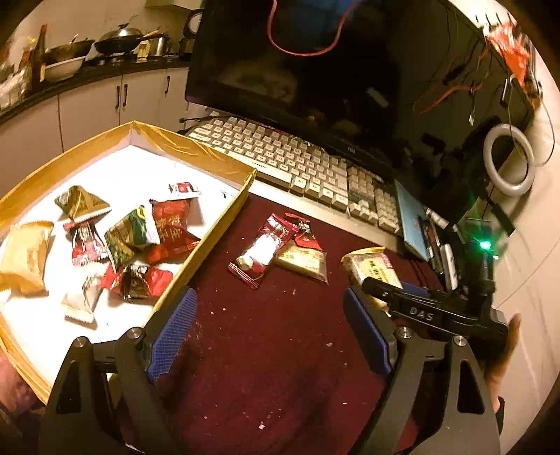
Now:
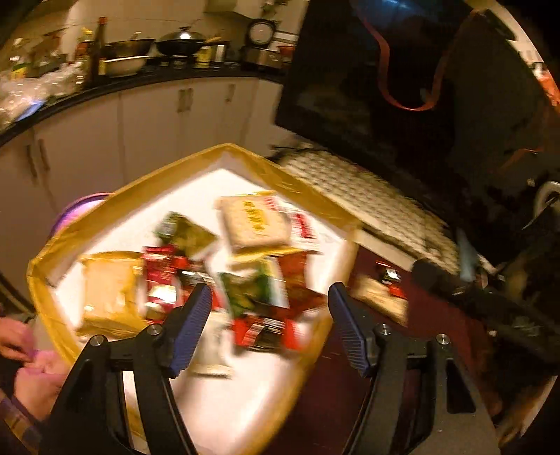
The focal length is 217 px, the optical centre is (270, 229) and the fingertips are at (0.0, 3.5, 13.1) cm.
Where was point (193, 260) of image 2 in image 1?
[80, 220]
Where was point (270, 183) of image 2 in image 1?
[170, 151]
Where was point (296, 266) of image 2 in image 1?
[174, 209]
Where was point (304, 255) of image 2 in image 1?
[187, 202]
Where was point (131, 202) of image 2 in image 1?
[44, 183]
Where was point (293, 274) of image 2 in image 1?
[167, 215]
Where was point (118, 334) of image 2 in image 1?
[24, 289]
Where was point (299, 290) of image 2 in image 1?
[171, 229]
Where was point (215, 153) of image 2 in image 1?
[120, 132]
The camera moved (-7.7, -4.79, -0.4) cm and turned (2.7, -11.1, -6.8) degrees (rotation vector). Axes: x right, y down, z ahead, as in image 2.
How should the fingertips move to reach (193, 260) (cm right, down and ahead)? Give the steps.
In image 1: (80, 220)
Lens distortion: too large to triangulate
Estimated depth ~ 18.3 cm
Right of the camera ~ -6.8 cm
Down from the camera ~ 2.7 cm
From the fingertips = (right, down, depth) - fingertips = (-6.8, 2.7, 18.3) - (0.0, 3.5, 13.1) = (-6.8, -0.8, 5.2) cm
Between the fingers? no
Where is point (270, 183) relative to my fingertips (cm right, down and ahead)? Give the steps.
In image 1: (170, 151)
Lens distortion: too large to triangulate
Estimated depth ~ 31.4 cm
Right of the camera = (x - centre x) * depth / focal length = (270 - 270) * 31.4 / 217 = 0.0 cm
Down from the camera = (y - centre y) * depth / focal length = (183 - 229) * 31.4 / 217 = -6.7 cm
From the fingertips = (right, down, depth) - fingertips = (0.0, -6.7, 31.4) - (0.0, 3.5, 13.1) = (0.0, -10.2, 18.3) cm
Between the fingers? no
